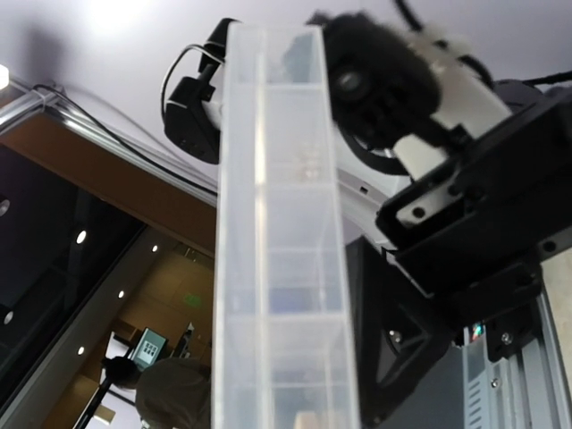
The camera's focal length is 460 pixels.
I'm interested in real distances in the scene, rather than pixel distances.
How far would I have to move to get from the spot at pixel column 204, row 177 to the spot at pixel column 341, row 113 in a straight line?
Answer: I'd say 64.5 centimetres.
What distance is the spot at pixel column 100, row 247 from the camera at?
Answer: 543.4 centimetres.
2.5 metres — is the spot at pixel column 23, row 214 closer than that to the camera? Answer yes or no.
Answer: no
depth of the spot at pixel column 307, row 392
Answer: Looks like 7.7 centimetres.
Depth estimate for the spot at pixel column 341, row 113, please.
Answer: Estimated at 16.4 centimetres.
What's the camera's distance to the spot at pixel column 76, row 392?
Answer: I'd say 499.9 centimetres.
